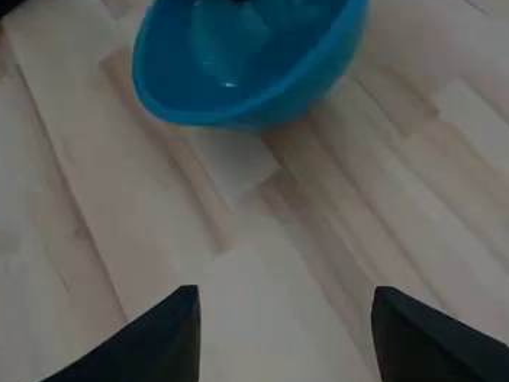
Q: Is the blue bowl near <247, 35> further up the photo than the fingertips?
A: Yes.
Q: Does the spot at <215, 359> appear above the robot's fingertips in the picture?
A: No.
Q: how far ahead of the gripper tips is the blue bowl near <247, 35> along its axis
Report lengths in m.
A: 0.238 meters.
